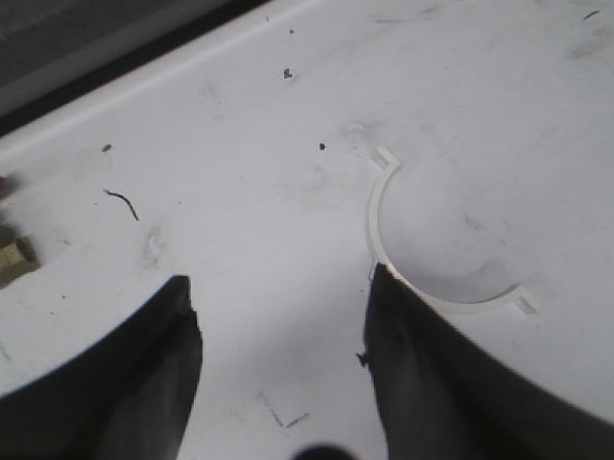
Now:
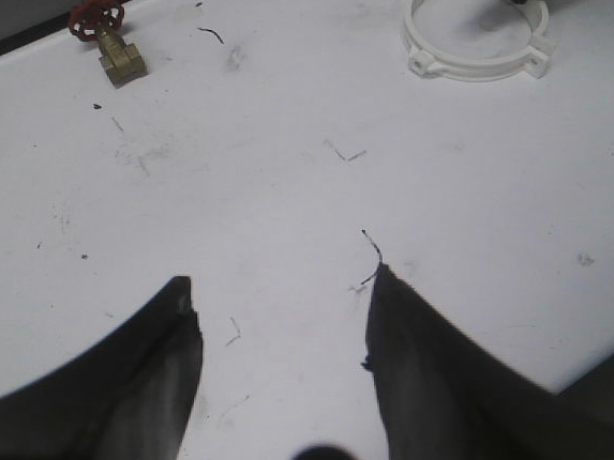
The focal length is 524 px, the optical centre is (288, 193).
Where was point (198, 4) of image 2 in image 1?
[106, 148]
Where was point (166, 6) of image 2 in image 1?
[64, 148]
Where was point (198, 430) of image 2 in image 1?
out of view
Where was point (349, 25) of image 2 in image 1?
[301, 201]
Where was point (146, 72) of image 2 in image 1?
[37, 263]
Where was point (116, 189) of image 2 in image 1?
hidden
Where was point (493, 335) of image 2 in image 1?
out of view
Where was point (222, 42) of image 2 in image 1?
[136, 218]
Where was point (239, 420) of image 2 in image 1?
out of view
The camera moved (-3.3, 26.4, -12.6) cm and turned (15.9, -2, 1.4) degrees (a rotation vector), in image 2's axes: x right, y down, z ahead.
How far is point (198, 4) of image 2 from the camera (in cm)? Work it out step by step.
Same point in image 1: (106, 148)
Lens distortion: small
Without the rotation = (106, 148) rotated by (-15.9, 2, -1.4) degrees = (124, 299)
Shift in y = 299 - 4 = 295 px
Pixels from centre = 299 - 193 = 106 px
Depth = (focal length × move down - pixels from centre × move ahead) / shift = (524 × 26.4 - 106 × (-12.6)) / 295 = (13833.6 - (-1335.6)) / 295 = 15169.2 / 295 = 51.4 cm
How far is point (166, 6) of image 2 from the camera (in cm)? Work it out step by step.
Same point in image 1: (64, 148)
Lens distortion: small
Without the rotation = (64, 148) rotated by (-15.9, 2, -1.4) degrees = (83, 300)
Shift in y = 300 - 6 = 294 px
Pixels from centre = 300 - 193 = 107 px
Depth = (focal length × move down - pixels from centre × move ahead) / shift = (524 × 26.4 - 107 × (-12.6)) / 294 = (13833.6 - (-1348.2)) / 294 = 15181.8 / 294 = 51.6 cm
